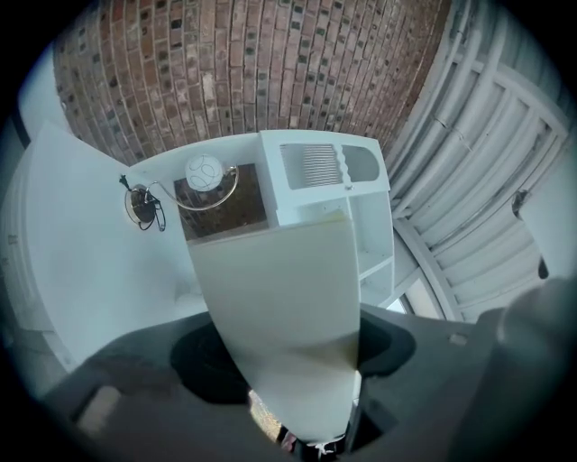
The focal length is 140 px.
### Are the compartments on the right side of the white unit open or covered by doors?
Open

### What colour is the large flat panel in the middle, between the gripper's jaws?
White or off-white

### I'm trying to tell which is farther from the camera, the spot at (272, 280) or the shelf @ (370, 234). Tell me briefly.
the shelf @ (370, 234)

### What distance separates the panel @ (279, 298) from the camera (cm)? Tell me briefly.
Depth: 6.2cm.

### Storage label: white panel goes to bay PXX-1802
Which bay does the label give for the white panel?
PXX-1802

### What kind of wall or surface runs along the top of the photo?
A surface of reddish-brown brick runs along the top of the photo.

